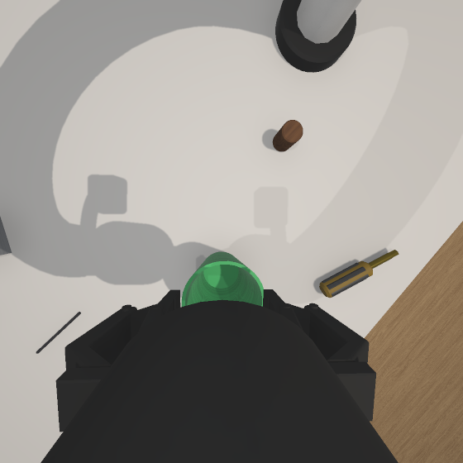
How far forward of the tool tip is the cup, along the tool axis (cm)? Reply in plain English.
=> The cup is 12.6 centimetres ahead.
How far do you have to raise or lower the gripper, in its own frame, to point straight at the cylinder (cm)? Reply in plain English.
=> I'd say 14.1 centimetres up.
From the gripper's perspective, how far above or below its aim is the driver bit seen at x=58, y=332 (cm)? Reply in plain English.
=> 9.2 centimetres down relative to the gripper axis.
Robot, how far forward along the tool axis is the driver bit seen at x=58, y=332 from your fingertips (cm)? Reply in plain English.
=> Something like 12.1 centimetres.
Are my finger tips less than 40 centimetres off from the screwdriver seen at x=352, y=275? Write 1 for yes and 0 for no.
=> 1
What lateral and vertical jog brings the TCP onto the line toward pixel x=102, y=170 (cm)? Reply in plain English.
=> I'd say 14.3 centimetres to the left and 10.9 centimetres up.
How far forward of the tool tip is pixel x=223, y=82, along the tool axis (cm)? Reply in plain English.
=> Roughly 12.7 centimetres.
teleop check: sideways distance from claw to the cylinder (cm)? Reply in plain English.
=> Roughly 7.1 centimetres to the right.
